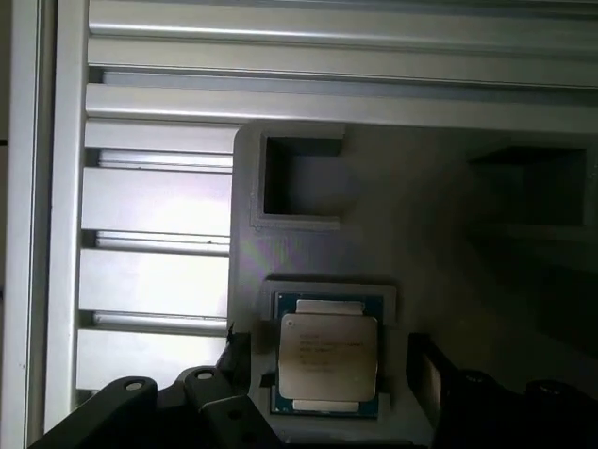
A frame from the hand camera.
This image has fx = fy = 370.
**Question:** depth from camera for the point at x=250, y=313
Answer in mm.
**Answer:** Approximately 172 mm.

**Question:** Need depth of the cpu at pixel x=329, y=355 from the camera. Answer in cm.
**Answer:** Close to 15.8 cm.

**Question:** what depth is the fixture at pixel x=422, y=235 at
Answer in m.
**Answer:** Roughly 0.171 m.

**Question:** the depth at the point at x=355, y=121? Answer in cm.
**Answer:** About 17.5 cm from the camera.

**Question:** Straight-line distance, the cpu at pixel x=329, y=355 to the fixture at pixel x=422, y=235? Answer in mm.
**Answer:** Somewhere around 68 mm.

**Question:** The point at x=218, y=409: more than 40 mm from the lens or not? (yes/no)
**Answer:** Yes

